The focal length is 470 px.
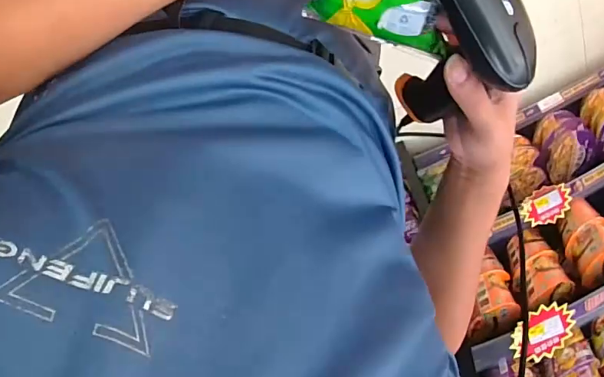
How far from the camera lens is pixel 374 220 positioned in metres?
0.295

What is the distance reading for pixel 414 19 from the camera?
0.329 m

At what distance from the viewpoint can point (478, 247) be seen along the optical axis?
39.7 centimetres

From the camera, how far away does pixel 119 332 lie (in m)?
0.151

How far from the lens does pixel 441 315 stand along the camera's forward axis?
0.418 metres

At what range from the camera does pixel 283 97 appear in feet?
0.922

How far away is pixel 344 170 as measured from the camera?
0.937ft

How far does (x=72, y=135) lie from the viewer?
20.7 cm
